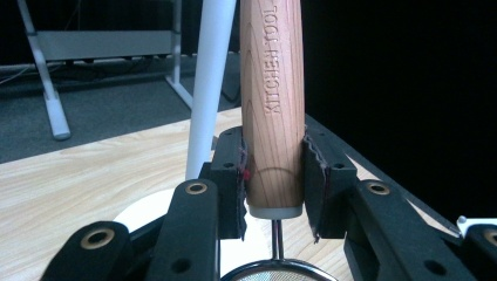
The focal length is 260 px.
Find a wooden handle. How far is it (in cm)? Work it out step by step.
Pixel: (271, 21)
Endpoints: (243, 109), (303, 108)
Span in the image = √((303 − 243)² + (109 − 108)²) = 60 px
Real span ≈ 2.3 cm
Distance = focal length × real span ÷ span in the image = 260 × 2.3 ÷ 60 = 10.0 cm
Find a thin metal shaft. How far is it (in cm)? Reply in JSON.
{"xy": [278, 231], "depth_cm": 9.6}
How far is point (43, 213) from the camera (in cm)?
32.3
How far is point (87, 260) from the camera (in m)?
0.051
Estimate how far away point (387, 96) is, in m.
1.126
